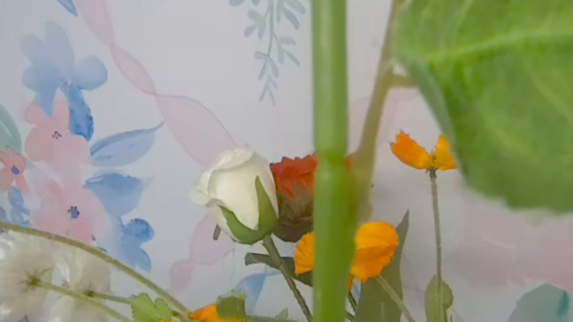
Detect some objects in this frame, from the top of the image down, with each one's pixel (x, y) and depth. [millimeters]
- pink flower: [50, 139]; 651 mm
- white flower: [240, 180]; 381 mm
- pink flower: [64, 207]; 674 mm

